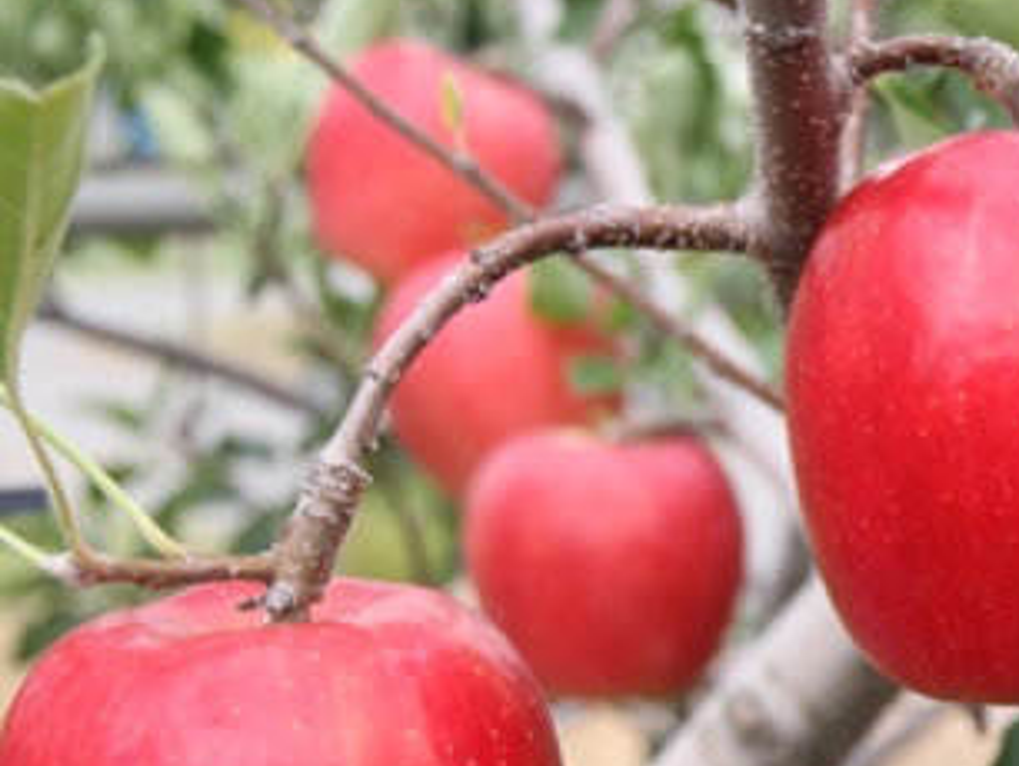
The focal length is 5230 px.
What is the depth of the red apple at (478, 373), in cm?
125.7
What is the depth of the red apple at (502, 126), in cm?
129.3
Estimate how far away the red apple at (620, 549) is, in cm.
115.0
